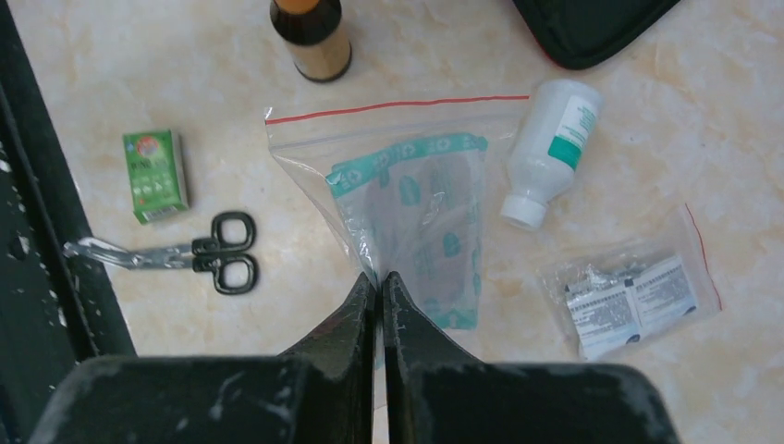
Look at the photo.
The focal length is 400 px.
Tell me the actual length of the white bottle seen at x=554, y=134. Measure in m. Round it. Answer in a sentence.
Based on the photo, the length of the white bottle seen at x=554, y=134 is estimated at 0.10 metres.

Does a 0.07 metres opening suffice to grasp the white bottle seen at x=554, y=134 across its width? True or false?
True.

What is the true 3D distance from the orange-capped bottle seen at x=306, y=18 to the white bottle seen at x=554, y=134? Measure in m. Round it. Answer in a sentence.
The segment joining the orange-capped bottle seen at x=306, y=18 and the white bottle seen at x=554, y=134 has a length of 0.17 metres.

